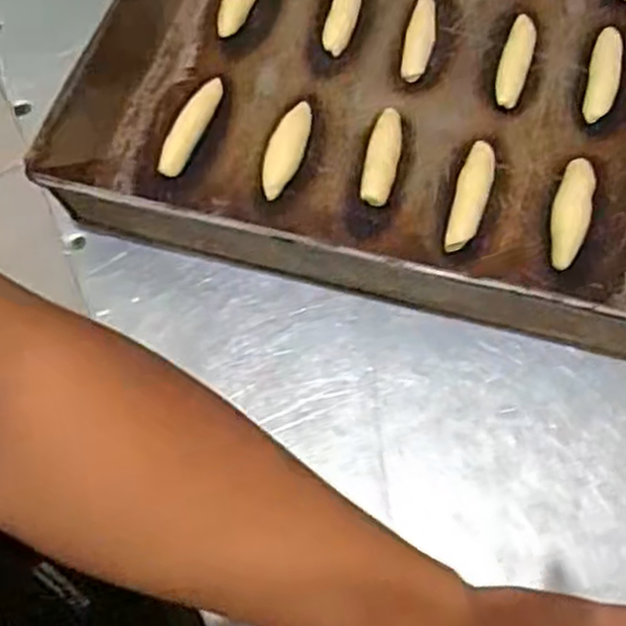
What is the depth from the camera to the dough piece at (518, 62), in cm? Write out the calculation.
Edges: (528, 15), (501, 108)
Real size across the view ≈ 6.3 cm
Size in pixels = √((528 − 501)² + (108 − 15)²) = 97 px
Focal length ≈ 770 px
Depth = focal length × real size / size in pixels = 770 × 6.3 / 97 = 50.0 cm
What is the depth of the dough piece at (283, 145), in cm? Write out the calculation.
Edges: (303, 100), (269, 202)
Real size across the view ≈ 6.7 cm
Size in pixels = √((303 − 269)² + (202 − 100)²) = 108 px
Depth = focal length × real size / size in pixels = 770 × 6.7 / 108 = 47.8 cm
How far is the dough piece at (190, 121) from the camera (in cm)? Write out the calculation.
Edges: (218, 77), (162, 175)
Real size across the view ≈ 7.2 cm
Size in pixels = √((218 − 162)² + (175 − 77)²) = 113 px
Depth = focal length × real size / size in pixels = 770 × 7.2 / 113 = 49.1 cm
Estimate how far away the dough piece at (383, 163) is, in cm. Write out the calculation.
Edges: (393, 108), (371, 206)
Real size across the view ≈ 6.2 cm
Size in pixels = √((393 − 371)² + (206 − 108)²) = 100 px
Depth = focal length × real size / size in pixels = 770 × 6.2 / 100 = 47.7 cm
